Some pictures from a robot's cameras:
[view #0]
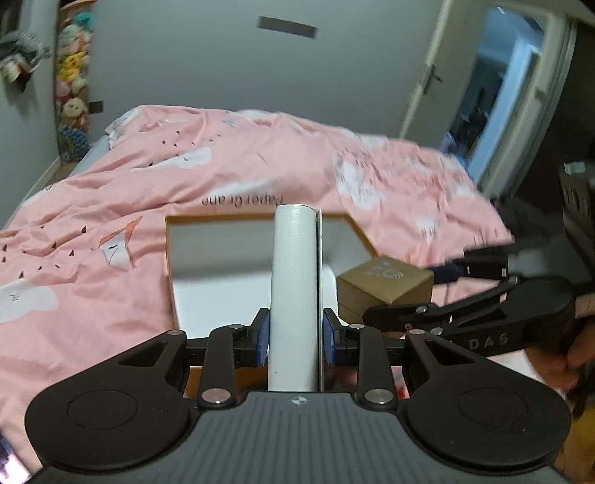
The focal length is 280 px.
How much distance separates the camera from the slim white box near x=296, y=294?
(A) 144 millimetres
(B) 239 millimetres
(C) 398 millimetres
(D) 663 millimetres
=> A
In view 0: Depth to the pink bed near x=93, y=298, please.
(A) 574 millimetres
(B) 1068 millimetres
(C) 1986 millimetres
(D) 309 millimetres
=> D
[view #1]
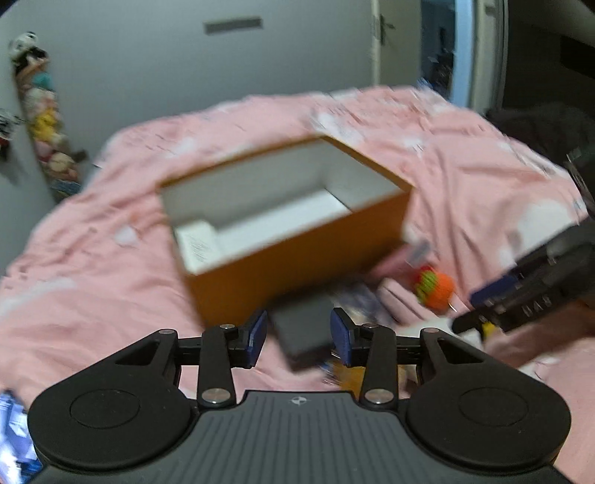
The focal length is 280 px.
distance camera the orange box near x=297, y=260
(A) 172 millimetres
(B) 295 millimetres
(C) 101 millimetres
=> B
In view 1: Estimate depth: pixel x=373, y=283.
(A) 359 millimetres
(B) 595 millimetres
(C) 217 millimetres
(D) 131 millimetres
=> A
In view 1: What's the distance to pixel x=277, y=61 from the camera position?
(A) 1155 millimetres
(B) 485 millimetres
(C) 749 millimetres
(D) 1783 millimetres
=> D
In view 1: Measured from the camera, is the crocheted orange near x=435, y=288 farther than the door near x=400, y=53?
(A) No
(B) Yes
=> A
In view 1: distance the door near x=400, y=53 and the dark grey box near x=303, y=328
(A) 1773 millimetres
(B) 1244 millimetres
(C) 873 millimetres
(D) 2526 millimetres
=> D
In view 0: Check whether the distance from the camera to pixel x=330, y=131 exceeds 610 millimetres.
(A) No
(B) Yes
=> B
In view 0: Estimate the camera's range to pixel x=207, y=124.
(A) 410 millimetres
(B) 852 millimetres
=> B
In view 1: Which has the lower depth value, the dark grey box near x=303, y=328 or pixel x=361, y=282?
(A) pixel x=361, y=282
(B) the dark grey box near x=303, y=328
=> B
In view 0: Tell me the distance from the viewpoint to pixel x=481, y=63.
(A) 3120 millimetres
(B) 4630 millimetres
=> A
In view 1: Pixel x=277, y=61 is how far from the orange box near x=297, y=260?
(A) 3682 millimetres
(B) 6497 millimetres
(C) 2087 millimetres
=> C
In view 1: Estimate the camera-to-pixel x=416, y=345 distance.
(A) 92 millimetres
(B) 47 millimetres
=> A
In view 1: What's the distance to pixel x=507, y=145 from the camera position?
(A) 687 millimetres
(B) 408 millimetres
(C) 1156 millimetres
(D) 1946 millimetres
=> B
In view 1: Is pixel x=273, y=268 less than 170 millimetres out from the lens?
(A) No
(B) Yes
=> A
